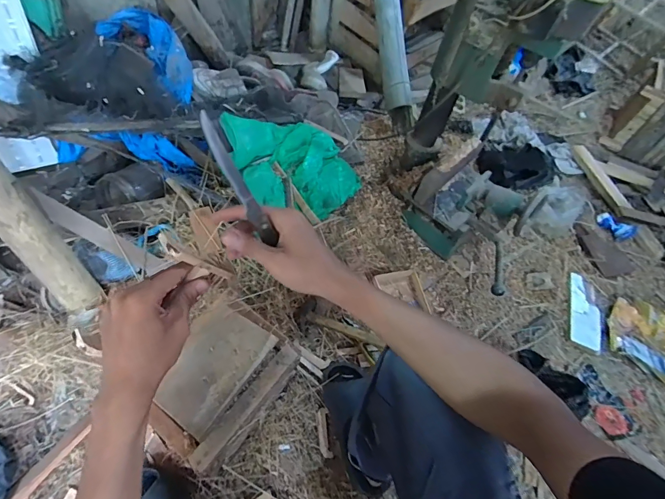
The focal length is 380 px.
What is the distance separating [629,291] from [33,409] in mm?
1505

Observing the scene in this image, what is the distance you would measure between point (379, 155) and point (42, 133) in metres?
0.87

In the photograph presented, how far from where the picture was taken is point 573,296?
3.615 feet

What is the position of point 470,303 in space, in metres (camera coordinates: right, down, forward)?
(0.355, 0.140, 1.040)

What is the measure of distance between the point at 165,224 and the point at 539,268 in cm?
101.7

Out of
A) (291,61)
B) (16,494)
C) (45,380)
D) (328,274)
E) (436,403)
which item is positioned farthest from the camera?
(291,61)

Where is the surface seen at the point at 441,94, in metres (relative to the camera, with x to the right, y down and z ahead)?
(0.239, -0.347, 0.884)

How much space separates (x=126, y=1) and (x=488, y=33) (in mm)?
1094

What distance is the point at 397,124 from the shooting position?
1.28m

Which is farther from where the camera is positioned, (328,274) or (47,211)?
(47,211)

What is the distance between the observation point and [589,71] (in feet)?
6.14

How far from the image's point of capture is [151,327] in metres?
0.31

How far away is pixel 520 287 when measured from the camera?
1.10 m

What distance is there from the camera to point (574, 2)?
628 millimetres

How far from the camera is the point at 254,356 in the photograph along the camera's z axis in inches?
26.16

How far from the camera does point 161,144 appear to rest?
0.95 metres

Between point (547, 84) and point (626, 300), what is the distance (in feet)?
3.48

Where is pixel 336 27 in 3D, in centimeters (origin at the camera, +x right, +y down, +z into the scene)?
(1.0, -88.3, 153.2)

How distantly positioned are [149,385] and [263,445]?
537mm

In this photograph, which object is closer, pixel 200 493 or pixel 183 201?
pixel 200 493

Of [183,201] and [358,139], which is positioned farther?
[358,139]

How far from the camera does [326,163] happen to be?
1035 mm

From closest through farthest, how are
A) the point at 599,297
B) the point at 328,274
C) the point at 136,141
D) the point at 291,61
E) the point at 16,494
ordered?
the point at 328,274 → the point at 16,494 → the point at 136,141 → the point at 599,297 → the point at 291,61
